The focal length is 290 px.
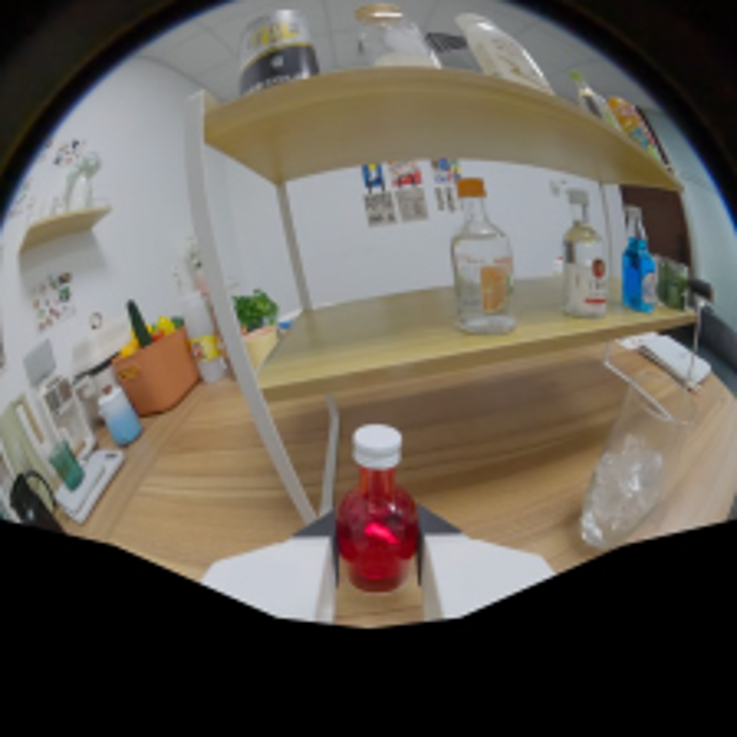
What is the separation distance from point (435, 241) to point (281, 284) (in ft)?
3.643

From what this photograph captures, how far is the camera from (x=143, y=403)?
491 millimetres

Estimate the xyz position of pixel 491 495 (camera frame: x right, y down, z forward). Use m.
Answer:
(0.114, 0.116, 0.232)

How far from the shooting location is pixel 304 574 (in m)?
0.066

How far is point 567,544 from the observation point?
0.513 feet

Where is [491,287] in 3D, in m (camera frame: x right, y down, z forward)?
(0.070, -0.047, 0.148)

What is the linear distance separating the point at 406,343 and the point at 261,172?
21.0 centimetres

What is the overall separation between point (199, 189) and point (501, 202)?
219.7 cm

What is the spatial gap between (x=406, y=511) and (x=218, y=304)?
131 millimetres

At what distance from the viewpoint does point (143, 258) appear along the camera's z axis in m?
0.810

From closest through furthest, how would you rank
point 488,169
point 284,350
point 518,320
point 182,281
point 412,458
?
point 518,320 → point 284,350 → point 412,458 → point 182,281 → point 488,169

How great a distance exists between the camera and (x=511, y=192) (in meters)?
1.621

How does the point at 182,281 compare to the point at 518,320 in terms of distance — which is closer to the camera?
the point at 518,320

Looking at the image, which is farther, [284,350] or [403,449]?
[403,449]

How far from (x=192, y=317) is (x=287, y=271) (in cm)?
142.8

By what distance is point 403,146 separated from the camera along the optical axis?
0.208m

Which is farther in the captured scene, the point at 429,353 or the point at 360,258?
the point at 360,258

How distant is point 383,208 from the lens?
1.697 metres

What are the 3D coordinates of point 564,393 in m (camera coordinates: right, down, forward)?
(0.280, 0.032, 0.342)

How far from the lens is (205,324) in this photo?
0.562 m

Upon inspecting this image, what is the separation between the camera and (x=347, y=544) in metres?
0.101

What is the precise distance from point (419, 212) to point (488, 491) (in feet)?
6.248

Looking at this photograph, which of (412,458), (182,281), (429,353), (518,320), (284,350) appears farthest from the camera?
(182,281)
